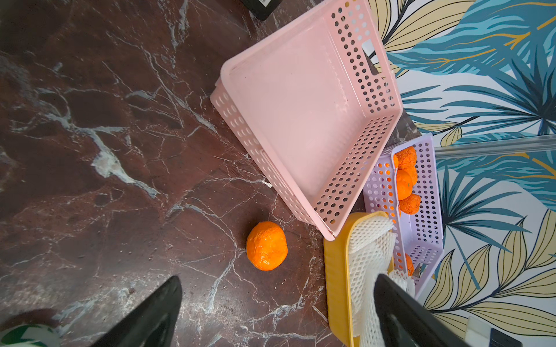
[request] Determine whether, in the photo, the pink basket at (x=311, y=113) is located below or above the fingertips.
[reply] above
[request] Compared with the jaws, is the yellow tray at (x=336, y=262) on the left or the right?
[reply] right
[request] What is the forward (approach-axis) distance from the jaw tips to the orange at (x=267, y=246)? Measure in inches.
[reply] 5.2 in
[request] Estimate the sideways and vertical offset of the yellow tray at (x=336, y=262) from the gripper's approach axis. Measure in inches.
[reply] right 4.2 in, down 8.0 in
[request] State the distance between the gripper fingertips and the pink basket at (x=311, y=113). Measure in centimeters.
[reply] 32.8 cm
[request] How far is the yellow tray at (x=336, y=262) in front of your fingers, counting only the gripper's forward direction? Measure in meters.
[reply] 0.182 m
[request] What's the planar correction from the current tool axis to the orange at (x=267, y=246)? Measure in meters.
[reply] left 0.013 m, down 0.117 m
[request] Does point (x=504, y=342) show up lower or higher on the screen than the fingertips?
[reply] lower
